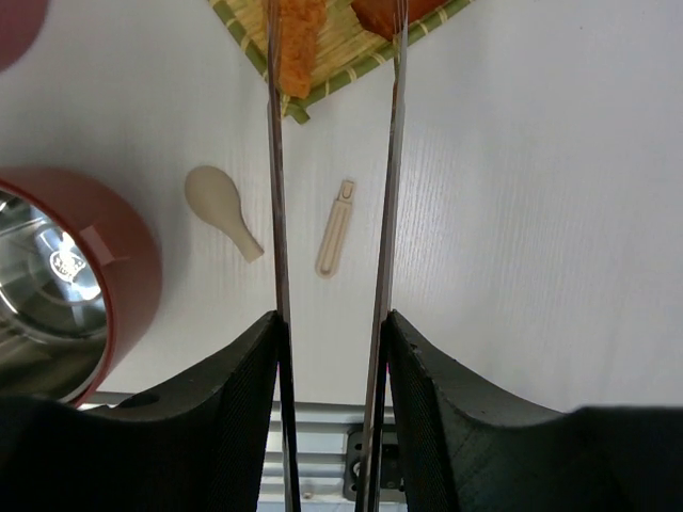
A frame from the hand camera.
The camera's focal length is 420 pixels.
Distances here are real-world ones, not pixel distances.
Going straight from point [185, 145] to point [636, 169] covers 33 centimetres.
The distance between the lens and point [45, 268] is 30 centimetres.
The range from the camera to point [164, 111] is 28 centimetres.
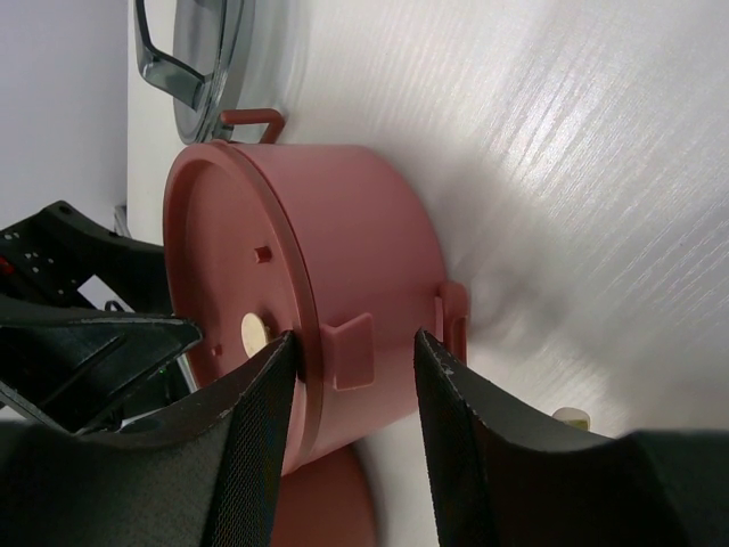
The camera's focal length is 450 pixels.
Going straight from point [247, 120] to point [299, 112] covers 3 centimetres.
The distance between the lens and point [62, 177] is 62 centimetres.
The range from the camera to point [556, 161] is 14 centimetres.
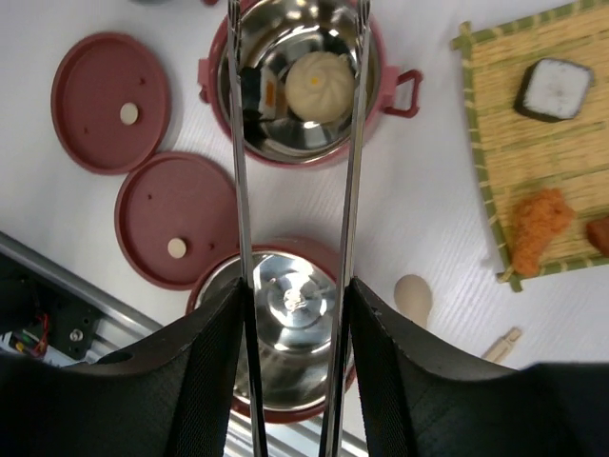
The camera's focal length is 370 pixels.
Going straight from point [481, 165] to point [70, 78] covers 43 centimetres.
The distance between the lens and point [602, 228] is 29 centimetres.
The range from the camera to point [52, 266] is 44 centimetres.
